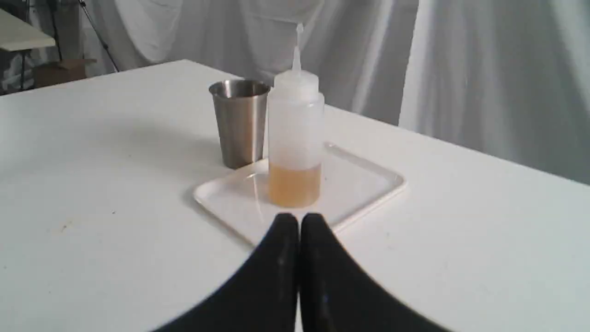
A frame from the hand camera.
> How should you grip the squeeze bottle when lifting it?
Grip it gently around the body and keep it upright, so that the liquid isn't squeezed out.
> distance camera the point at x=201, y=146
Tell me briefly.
Close to 27.2 in.
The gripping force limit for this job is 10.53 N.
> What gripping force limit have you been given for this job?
10.53 N
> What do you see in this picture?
A metal cup and a squeeze bottle partly filled with amber liquid are on a white table with a white tray, with pale curtains behind and dark gripper fingers in front.
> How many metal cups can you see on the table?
There is one metal cup.
